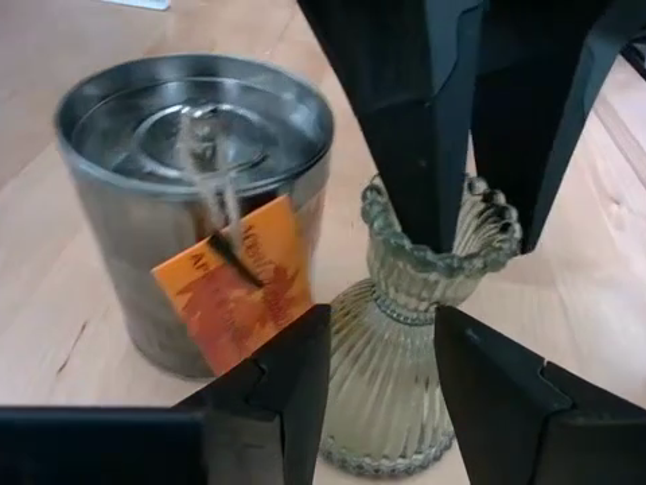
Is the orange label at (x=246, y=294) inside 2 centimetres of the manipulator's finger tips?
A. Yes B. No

B

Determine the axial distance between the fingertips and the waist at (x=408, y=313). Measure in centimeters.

1.2 centimetres.

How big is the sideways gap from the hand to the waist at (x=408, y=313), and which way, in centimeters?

Right 0.8 centimetres.

